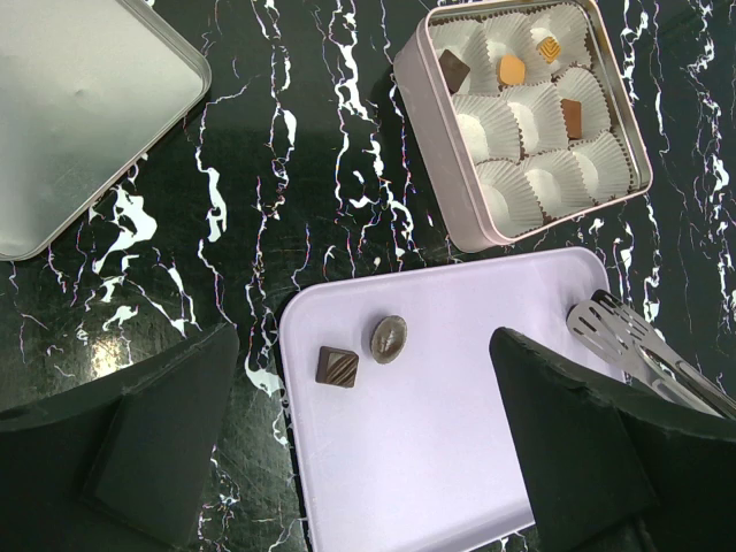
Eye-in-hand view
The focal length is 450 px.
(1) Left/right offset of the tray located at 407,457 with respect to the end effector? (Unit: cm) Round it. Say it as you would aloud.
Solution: Three centimetres to the right.
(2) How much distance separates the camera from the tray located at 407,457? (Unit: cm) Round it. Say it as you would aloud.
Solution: Thirty-four centimetres.
